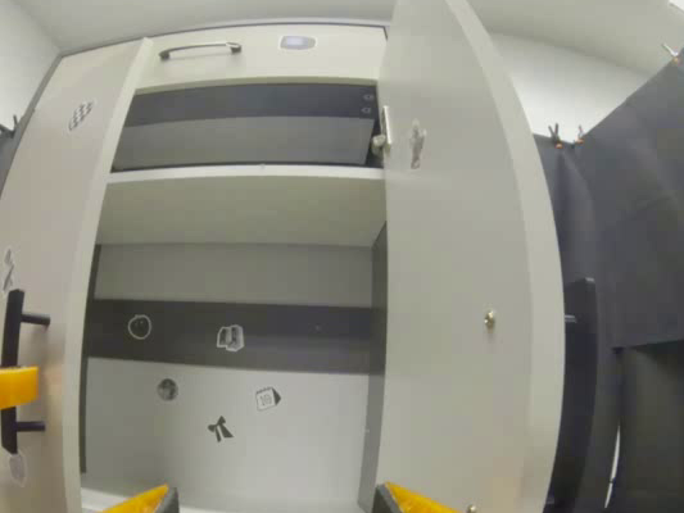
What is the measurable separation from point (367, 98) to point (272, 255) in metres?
0.349

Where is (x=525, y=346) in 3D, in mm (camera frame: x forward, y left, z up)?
(140, -70, -34)

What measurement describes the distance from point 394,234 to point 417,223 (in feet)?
0.255

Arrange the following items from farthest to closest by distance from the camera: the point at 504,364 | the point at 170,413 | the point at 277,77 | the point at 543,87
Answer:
the point at 543,87 > the point at 170,413 > the point at 277,77 > the point at 504,364

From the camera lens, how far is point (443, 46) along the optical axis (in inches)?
9.04

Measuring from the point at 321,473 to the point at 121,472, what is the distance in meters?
0.381

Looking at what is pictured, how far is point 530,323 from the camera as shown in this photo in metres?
0.139

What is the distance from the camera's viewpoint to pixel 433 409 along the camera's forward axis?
232 millimetres

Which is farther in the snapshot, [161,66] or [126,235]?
[126,235]

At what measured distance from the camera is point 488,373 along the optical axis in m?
0.168

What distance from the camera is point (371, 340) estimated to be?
2.221 ft

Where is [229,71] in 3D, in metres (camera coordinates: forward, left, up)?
(0.492, 0.136, 0.293)

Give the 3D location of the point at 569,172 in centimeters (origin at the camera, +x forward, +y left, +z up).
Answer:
(116.7, -74.0, 34.1)

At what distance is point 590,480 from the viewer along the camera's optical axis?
2.654ft

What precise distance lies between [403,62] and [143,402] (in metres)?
0.711

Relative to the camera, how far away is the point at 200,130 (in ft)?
1.953

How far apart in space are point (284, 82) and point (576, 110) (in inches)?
50.59

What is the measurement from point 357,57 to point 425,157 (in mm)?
322

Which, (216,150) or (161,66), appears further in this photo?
(216,150)

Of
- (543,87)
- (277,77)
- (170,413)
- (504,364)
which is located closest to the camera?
(504,364)

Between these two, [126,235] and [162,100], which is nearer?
[162,100]

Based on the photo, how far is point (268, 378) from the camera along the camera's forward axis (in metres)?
0.655

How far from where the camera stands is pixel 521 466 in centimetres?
12.0
